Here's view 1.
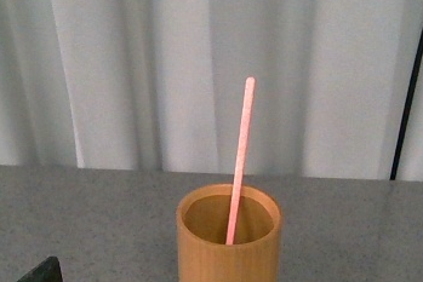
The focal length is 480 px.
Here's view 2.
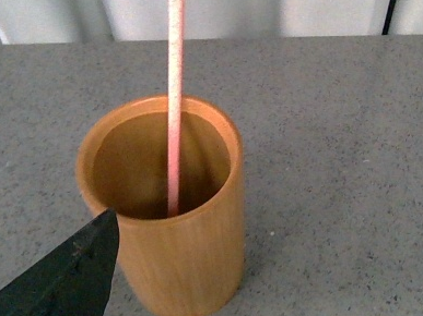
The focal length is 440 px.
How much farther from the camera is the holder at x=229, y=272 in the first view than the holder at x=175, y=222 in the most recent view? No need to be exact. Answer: 16 centimeters.
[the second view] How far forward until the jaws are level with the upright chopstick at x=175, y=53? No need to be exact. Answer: ~14 centimeters.
